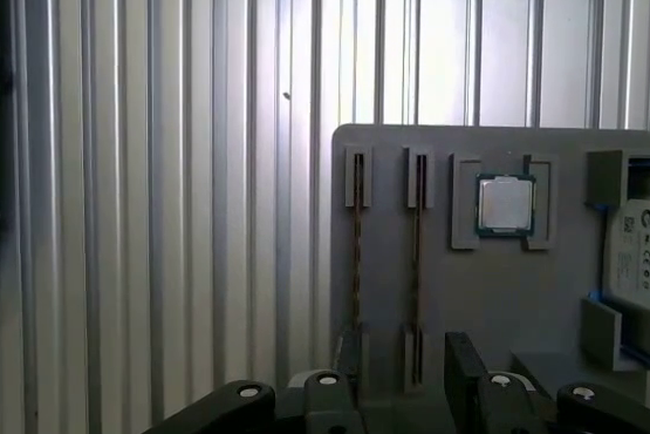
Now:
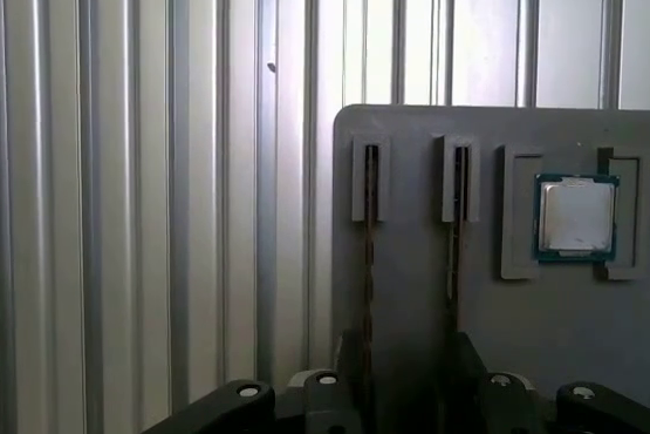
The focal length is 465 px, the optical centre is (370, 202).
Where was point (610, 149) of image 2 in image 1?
[529, 156]
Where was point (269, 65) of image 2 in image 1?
[285, 94]
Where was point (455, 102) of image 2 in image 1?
[420, 122]
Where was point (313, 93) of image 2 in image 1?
[316, 114]
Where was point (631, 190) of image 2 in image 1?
[545, 185]
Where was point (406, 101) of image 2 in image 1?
[385, 121]
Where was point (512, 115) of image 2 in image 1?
[459, 131]
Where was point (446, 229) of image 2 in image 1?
[412, 212]
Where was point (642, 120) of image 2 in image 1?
[555, 134]
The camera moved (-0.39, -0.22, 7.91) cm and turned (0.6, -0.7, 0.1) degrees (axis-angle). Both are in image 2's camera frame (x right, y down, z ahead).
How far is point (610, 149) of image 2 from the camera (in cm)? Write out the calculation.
Match in image 1: (529, 156)
Lens distortion: small
With the camera's turn undone = (529, 156) rotated by (-0.6, 0.7, -0.1) degrees = (535, 160)
Shift in x = 535 - 610 = -75 px
Pixels from centre = 535 - 370 = 165 px
Depth = (focal length * move right - pixels from centre * move ahead) / shift = (465 * (-0.39) - 165 * 7.91) / (-75) = (-181.35 - 1305.15) / (-75) = -1486.5 / (-75) = 19.8 cm
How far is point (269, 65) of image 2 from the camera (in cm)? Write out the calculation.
Match in image 1: (285, 94)
Lens distortion: small
With the camera's turn undone = (285, 94) rotated by (-0.6, 0.7, -0.1) degrees = (291, 99)
Shift in y = 99 - 65 = 34 px
Pixels from centre = 99 - 202 = -103 px
Depth = (focal length * move down - pixels from centre * move ahead) / shift = (465 * (-0.22) - (-103) * 7.91) / 34 = (-102.3 - (-814.73)) / 34 = 712.43 / 34 = 21.0 cm
